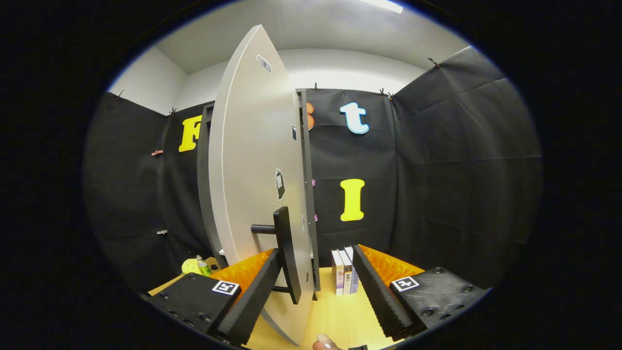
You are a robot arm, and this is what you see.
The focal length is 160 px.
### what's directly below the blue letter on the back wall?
A yellow letter I is below the blue letter.

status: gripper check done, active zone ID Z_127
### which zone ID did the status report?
The status reported zone ID Z_127.

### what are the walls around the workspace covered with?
They're covered with black sheeting or fabric, with white wall showing above it.

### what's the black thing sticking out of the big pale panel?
It's a handle.

### Report the point-to-point distance between the spot located at (206,268) and the surface at (439,146). Use a full sentence.
Taking depth into account, the spot located at (206,268) and the surface at (439,146) are 133.5 cm apart.

